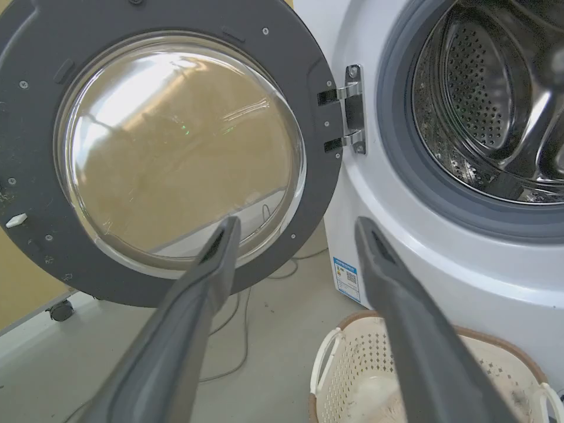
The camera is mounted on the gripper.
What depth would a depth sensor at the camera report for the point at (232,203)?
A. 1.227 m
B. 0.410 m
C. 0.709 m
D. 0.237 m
B.
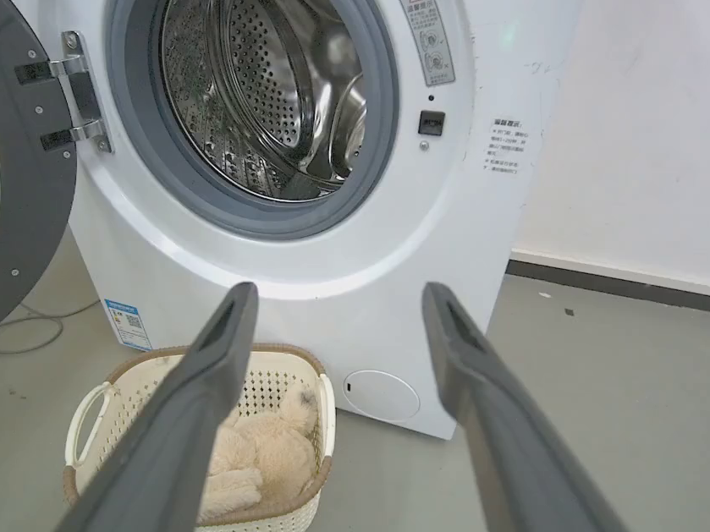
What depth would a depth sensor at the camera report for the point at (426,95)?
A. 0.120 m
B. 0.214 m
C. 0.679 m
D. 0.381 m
D.
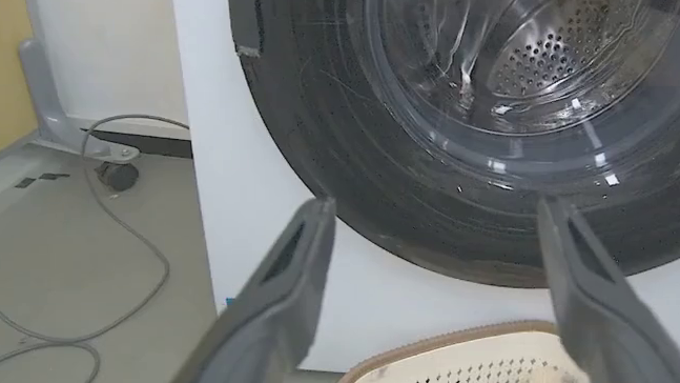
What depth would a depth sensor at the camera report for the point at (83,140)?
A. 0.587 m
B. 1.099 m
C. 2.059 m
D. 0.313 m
B.
